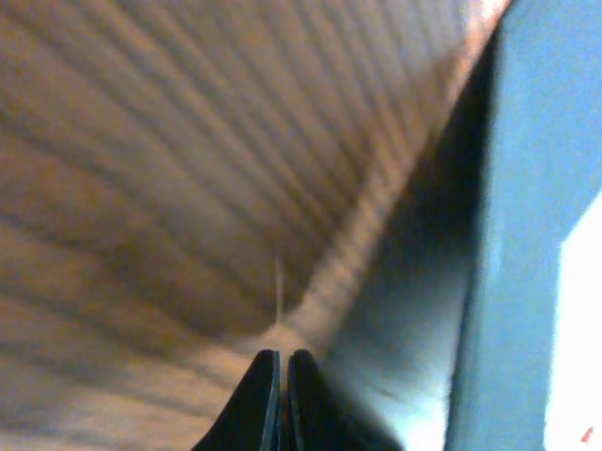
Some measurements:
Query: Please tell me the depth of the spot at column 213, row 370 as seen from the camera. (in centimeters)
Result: Its depth is about 10.3 centimeters.
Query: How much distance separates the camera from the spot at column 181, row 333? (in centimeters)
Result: Maybe 8.9 centimeters.
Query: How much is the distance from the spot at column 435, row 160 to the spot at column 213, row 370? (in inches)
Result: About 3.4 inches.
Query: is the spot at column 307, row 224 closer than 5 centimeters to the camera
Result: nope
